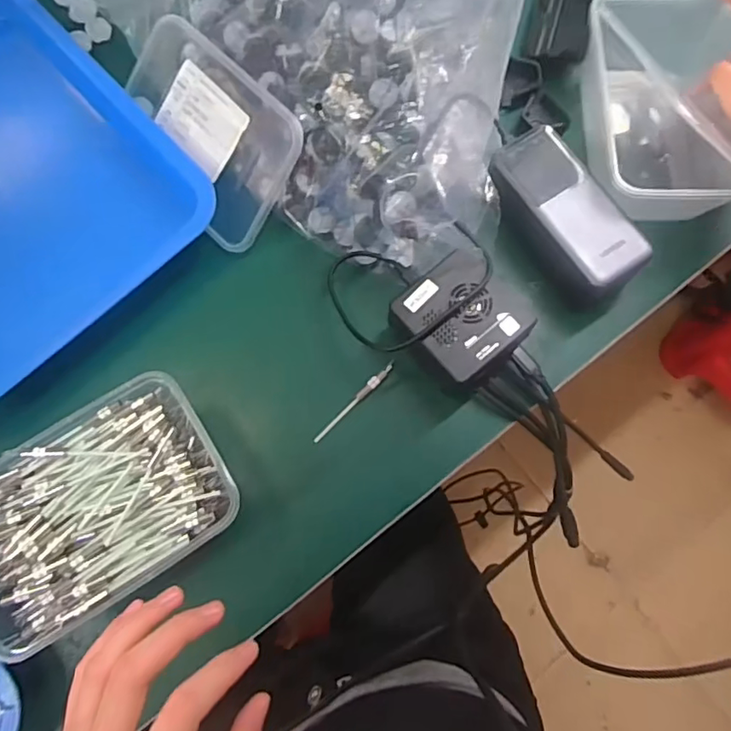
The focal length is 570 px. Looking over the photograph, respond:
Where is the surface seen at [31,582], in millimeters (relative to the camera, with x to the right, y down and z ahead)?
(-205, 133, 350)

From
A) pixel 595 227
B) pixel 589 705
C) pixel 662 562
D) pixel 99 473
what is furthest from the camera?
pixel 662 562

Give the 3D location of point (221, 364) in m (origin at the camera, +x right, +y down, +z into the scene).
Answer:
(-0.113, -0.001, 0.449)

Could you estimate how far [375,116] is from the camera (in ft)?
1.385

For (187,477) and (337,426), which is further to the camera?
(337,426)

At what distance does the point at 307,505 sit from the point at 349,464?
4.2 cm

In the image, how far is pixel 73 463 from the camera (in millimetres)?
364

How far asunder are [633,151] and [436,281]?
0.701 ft

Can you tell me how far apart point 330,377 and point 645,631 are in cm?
91.8

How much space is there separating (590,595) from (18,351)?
1014 mm

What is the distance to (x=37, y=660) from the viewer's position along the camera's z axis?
0.372 metres

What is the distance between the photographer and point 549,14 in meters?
0.502

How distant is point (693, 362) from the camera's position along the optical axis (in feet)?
3.775

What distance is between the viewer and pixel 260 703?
27.4 cm

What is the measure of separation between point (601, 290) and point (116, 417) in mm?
340

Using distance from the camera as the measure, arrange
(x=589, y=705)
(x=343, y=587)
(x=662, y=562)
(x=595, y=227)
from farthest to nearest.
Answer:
(x=662, y=562)
(x=589, y=705)
(x=343, y=587)
(x=595, y=227)

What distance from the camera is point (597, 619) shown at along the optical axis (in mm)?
1045

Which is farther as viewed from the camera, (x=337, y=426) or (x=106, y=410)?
(x=337, y=426)

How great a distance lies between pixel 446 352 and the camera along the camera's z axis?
1.265 ft

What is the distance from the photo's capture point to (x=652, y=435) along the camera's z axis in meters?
1.194

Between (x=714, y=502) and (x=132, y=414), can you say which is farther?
(x=714, y=502)

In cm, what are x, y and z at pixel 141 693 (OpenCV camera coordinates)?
(-9.8, 14.3, 25.0)

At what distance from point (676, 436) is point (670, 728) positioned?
531 millimetres
